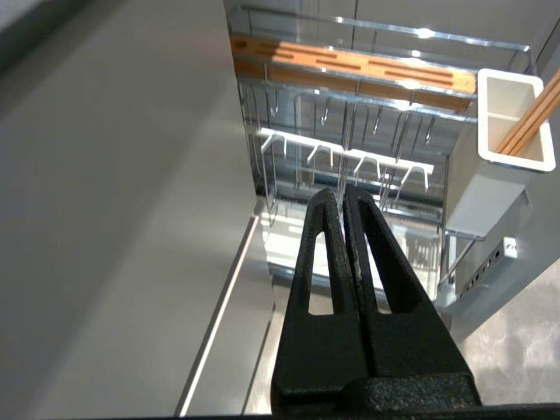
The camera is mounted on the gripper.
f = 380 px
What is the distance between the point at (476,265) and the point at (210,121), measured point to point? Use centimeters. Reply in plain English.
That's roughly 53.1 cm.
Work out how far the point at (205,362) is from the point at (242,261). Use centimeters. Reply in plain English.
Looks like 13.6 cm.
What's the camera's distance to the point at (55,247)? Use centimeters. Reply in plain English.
Somewhere near 18.8 cm.
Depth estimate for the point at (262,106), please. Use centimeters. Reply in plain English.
Looks like 56.8 cm.
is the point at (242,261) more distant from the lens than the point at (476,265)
No
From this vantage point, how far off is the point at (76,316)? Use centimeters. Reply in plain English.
About 21.4 cm from the camera.
